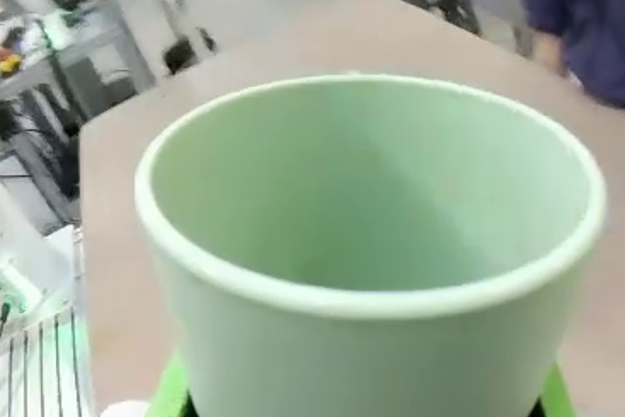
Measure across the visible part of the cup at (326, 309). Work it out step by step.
True span: about 6.4 cm
Edge pixels: (172, 309), (569, 309)
Span in pixels = 569 - 172 = 397 px
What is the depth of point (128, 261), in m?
0.668
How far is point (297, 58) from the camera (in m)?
0.954
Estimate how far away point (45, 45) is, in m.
2.079
